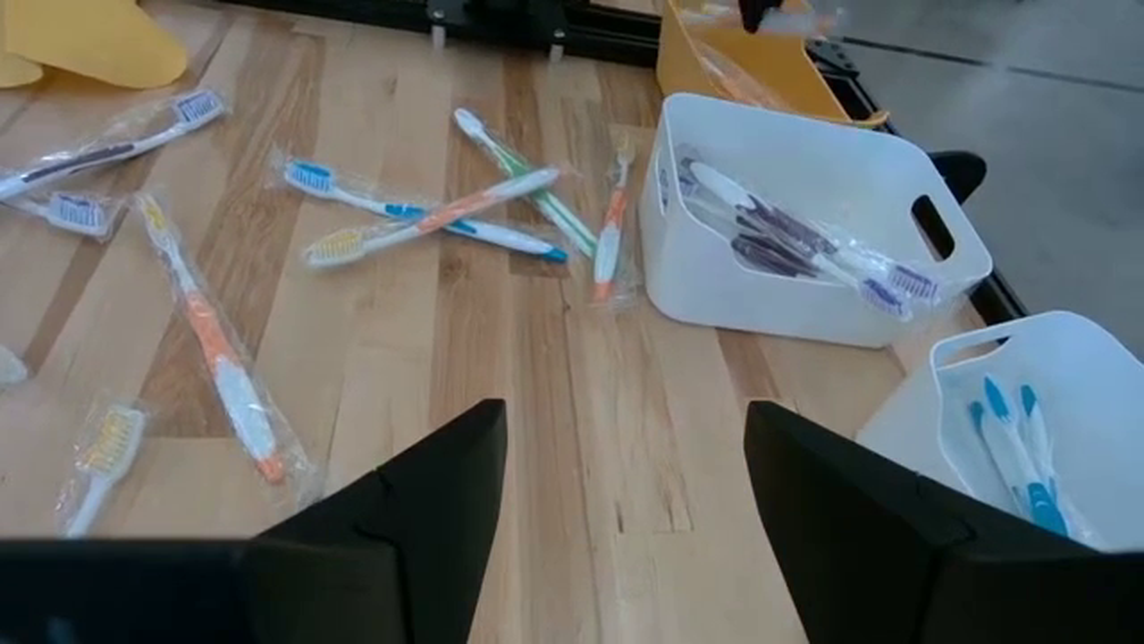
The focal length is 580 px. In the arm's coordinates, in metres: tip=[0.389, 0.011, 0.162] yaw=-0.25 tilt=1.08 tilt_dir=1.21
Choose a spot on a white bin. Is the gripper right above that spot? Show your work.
White bin: pixel (848, 176)
Spot straight below the gripper: (511, 638)
Offset right in the image ~ 0.221 m
Offset up in the image ~ 0.303 m
Image right, in the arm's axes = (cos(yaw), sin(yaw)) = (cos(-0.25), sin(-0.25)) = (0.969, -0.247)
Image up, in the arm's axes = (-sin(yaw), cos(yaw)) = (0.247, 0.969)
Move = offset right * image right + offset up * image up = 0.221 * (0.969, -0.247) + 0.303 * (0.247, 0.969) = (0.289, 0.239) m
Goal = tip + move = (0.389, 0.011) + (0.289, 0.239) = (0.678, 0.250) m
Distance to move = sqrt(0.289**2 + 0.239**2) = 0.375 m
Lined up (within 0.02 m)? 0.375 >= 0.02, so no
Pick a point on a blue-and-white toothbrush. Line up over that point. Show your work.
Blue-and-white toothbrush: pixel (308, 176)
Spot straight below the gripper: (511, 638)
Offset right in the image ~ -0.152 m
Offset up in the image ~ 0.259 m
Image right, in the arm's axes = (cos(yaw), sin(yaw)) = (cos(-0.25), sin(-0.25)) = (0.969, -0.247)
Image up, in the arm's axes = (-sin(yaw), cos(yaw)) = (0.247, 0.969)
Move = offset right * image right + offset up * image up = -0.152 * (0.969, -0.247) + 0.259 * (0.247, 0.969) = (-0.083, 0.289) m
Goal = tip + move = (0.389, 0.011) + (-0.083, 0.289) = (0.306, 0.300) m
Distance to move = sqrt((-0.083)**2 + 0.289**2) = 0.301 m
Lined up to begin with (within 0.02 m)? 0.301 >= 0.02, so no
